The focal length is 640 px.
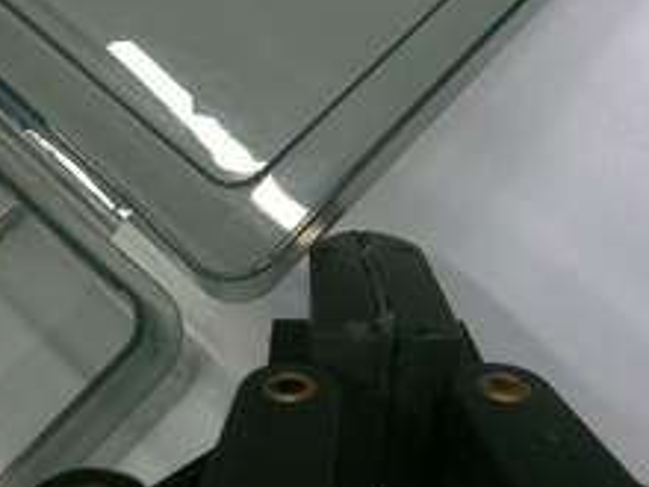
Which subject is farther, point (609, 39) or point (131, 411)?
point (609, 39)

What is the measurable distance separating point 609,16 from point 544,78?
0.067 feet

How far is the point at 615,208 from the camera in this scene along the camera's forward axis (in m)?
0.119

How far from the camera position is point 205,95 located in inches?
4.85

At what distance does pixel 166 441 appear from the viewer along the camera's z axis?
10.5 centimetres

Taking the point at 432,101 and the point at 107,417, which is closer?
the point at 107,417

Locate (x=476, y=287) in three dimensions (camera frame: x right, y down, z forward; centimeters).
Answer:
(2.7, 0.8, 11.5)

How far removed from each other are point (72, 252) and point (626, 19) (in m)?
0.119

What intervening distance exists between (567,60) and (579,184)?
0.088 feet

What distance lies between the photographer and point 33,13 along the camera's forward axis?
0.129 m

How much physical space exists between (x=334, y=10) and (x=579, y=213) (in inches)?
2.46

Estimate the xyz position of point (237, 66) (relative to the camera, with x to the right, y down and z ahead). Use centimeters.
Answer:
(-1.7, -3.5, 12.6)

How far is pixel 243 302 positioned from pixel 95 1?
7.1 cm

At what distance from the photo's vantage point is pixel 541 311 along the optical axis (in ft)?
0.372

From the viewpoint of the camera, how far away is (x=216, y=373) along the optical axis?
0.363 feet

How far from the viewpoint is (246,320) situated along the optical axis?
0.372 feet

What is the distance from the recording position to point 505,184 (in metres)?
0.121

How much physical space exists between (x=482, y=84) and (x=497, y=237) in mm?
32

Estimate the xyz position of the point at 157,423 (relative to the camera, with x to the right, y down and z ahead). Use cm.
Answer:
(-2.8, 3.1, 10.8)

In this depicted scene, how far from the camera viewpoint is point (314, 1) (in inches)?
5.20
